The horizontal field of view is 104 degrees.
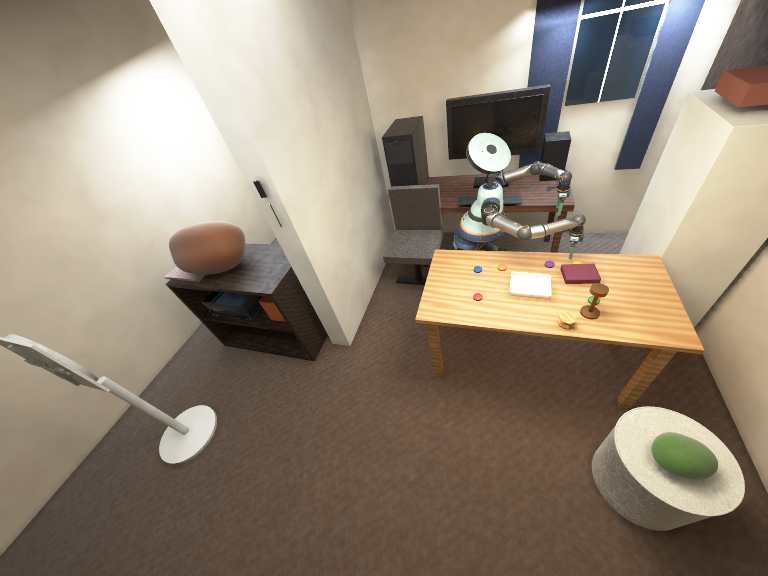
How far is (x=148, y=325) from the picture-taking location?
2820 mm

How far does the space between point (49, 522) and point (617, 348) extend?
13.908 ft

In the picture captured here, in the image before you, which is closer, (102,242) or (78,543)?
(78,543)

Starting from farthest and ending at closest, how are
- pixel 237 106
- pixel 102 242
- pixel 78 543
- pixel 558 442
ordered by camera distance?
1. pixel 102 242
2. pixel 78 543
3. pixel 558 442
4. pixel 237 106

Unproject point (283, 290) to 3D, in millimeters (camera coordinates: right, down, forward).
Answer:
(-730, 18, 2205)

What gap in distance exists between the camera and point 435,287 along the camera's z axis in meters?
1.990

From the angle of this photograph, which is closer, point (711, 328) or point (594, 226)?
point (711, 328)

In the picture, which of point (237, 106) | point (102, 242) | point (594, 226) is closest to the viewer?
point (237, 106)

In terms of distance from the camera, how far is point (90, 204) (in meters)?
2.359

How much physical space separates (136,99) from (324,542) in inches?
144.24

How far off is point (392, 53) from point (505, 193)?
1.508m

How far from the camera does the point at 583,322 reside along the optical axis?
159.6cm

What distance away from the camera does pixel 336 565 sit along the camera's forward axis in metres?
1.666

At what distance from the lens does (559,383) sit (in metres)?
2.125

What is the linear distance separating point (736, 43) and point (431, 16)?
1.917m

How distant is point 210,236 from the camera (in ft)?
7.244

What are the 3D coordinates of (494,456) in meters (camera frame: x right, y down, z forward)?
(0.688, 1.049, 1.888)

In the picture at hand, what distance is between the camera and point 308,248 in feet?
6.582

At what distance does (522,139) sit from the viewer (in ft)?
7.970

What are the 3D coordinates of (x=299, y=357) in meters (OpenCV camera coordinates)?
(-0.753, 0.619, 2.703)

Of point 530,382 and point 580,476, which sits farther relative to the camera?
point 530,382

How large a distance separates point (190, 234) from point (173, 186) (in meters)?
1.135

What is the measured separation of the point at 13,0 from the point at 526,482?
14.259 ft
